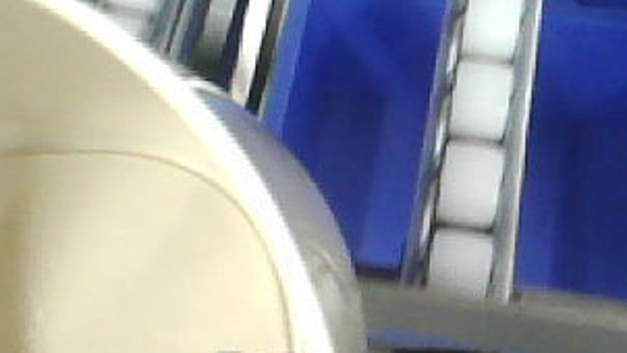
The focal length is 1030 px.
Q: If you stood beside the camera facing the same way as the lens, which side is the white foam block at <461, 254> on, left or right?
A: right
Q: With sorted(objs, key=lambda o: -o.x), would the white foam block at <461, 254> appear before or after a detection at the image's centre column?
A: before
